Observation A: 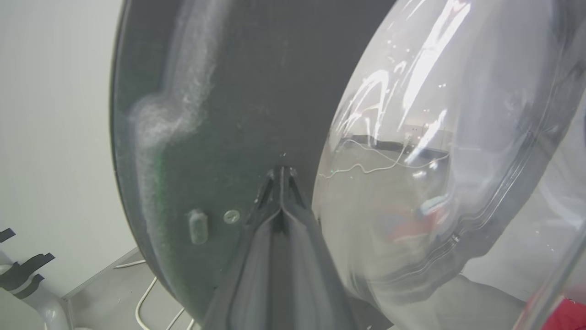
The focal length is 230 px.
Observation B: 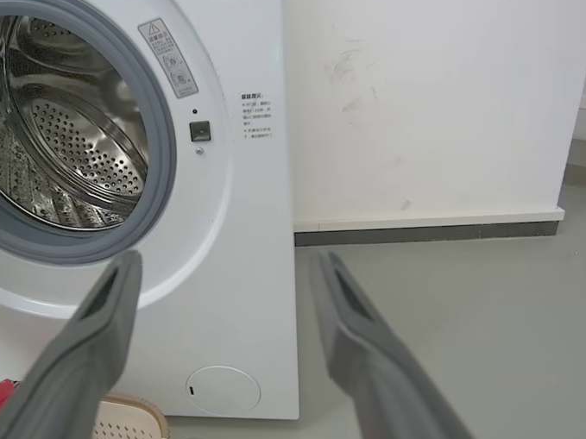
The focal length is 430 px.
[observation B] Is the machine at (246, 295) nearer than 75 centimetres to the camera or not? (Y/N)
Y
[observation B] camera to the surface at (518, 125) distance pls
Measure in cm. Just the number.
107.6
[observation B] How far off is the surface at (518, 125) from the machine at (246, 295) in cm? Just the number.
83.4
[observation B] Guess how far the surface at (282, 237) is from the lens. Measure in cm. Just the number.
51.0
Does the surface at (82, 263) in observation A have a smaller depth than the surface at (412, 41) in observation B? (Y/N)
Y
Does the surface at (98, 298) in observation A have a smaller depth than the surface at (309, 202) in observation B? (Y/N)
Y
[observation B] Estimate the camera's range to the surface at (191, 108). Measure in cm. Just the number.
46.0
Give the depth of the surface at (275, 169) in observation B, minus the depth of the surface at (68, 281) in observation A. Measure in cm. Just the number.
-20.5
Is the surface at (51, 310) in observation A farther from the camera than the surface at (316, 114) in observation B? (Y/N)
N
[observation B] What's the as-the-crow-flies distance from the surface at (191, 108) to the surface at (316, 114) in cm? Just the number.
62.8
